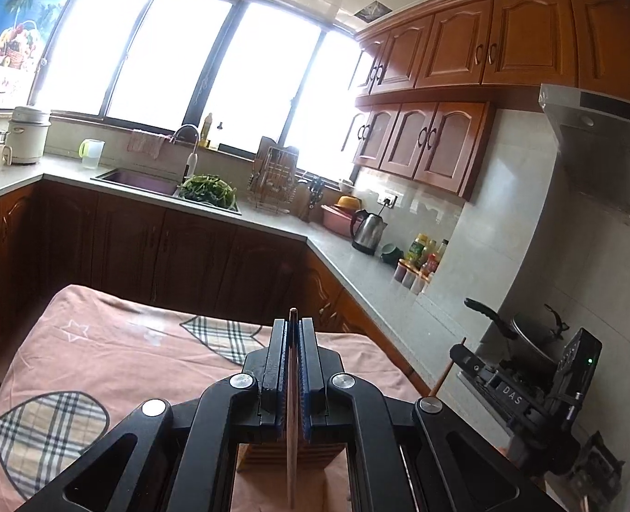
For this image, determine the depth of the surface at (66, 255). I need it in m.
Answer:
1.02 metres, roughly.
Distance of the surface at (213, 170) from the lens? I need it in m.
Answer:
The depth is 1.64 metres.
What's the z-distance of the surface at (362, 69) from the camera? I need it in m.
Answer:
Its depth is about 1.58 metres.
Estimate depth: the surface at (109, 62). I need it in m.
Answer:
I'd estimate 1.23 metres.
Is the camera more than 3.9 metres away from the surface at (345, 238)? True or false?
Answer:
false
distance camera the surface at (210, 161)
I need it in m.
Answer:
Roughly 1.61 metres.
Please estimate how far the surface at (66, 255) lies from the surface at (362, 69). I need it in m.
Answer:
Somewhere around 2.07 metres.
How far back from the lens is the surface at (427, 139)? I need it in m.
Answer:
1.16 metres.
